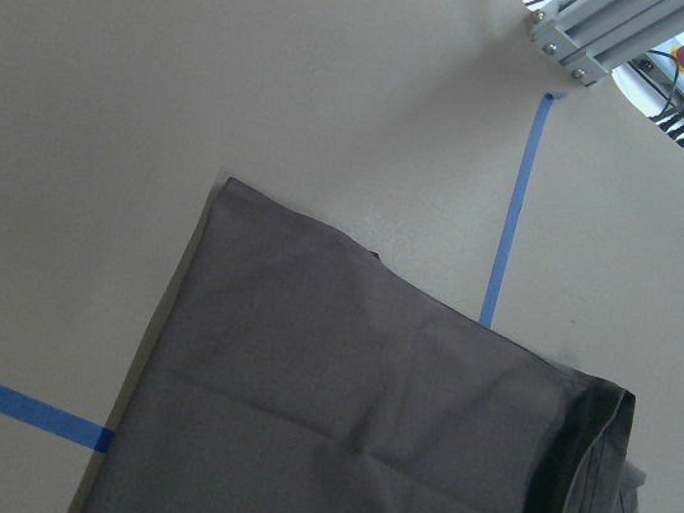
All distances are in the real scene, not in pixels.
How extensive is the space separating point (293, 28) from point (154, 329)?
0.653ft

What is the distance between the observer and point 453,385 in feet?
1.197

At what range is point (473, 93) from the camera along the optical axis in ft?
1.396

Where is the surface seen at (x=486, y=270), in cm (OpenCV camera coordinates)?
(9.6, 0.9, 39.7)

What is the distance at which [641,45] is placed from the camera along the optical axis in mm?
433

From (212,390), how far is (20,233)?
0.375ft

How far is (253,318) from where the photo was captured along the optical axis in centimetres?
30.7

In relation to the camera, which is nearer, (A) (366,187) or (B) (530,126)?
(A) (366,187)

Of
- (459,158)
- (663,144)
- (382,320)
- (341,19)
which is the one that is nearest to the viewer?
(382,320)

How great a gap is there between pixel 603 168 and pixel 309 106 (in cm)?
26.1

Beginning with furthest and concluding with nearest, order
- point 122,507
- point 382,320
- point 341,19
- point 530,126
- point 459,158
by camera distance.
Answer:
point 530,126, point 459,158, point 341,19, point 382,320, point 122,507

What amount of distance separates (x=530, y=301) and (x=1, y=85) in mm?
339

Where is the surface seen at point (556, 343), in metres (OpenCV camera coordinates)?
(0.148, 0.060, 0.416)

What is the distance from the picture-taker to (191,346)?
11.29 inches

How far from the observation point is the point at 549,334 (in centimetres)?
41.5

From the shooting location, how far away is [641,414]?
445 millimetres

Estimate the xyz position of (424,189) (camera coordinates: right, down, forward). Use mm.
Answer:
(53, -43, 385)

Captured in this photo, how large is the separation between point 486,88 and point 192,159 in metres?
0.231

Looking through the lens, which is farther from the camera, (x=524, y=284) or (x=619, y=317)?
(x=619, y=317)

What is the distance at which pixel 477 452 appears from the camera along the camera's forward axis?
0.363 m

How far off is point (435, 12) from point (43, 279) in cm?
31.6

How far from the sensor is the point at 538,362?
0.404 m

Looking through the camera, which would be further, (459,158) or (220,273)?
(459,158)
